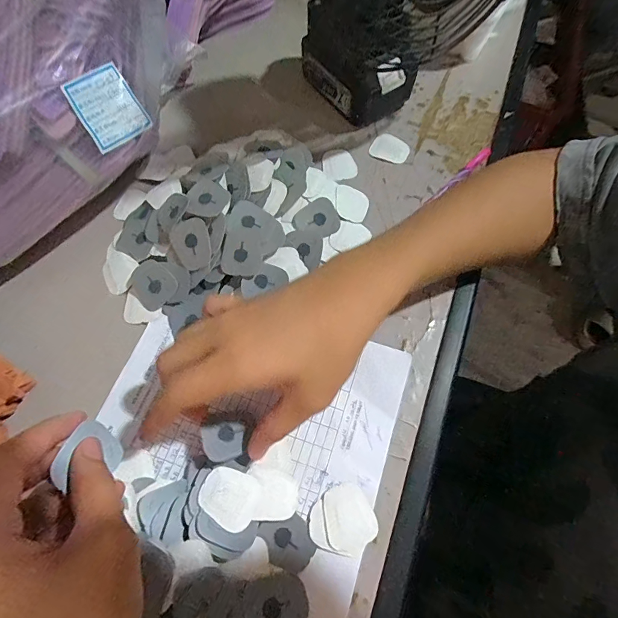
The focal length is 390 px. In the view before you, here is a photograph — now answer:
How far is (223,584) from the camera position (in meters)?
0.240

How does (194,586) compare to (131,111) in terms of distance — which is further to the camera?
(131,111)

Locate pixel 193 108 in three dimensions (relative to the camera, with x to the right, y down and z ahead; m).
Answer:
(-0.126, -0.218, 0.426)

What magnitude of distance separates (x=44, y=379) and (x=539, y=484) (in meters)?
0.504

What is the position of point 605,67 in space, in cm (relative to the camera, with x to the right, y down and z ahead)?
(74.3, -60.4, 97.9)

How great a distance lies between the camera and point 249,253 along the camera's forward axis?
316 mm

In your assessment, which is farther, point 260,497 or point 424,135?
point 424,135

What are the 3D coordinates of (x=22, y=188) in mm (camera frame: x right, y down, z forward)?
(-210, -88, 286)

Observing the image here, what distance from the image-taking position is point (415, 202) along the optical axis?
378mm

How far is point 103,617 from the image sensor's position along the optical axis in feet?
0.500

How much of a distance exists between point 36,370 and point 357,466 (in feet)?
1.134

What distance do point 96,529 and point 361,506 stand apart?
161mm

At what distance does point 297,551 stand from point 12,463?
17.1 cm

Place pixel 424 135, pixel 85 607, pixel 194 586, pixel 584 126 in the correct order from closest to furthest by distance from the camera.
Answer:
pixel 85 607 < pixel 194 586 < pixel 424 135 < pixel 584 126

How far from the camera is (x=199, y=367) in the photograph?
0.222m

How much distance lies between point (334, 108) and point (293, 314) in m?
0.297

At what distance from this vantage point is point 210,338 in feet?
0.756

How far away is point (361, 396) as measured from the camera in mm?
294

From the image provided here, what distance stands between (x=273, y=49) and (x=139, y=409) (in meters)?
0.440

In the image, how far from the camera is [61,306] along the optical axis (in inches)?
16.56

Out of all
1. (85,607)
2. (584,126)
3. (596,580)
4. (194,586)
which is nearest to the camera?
(85,607)

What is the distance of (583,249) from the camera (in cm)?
30.7

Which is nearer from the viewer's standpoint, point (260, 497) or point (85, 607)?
point (85, 607)
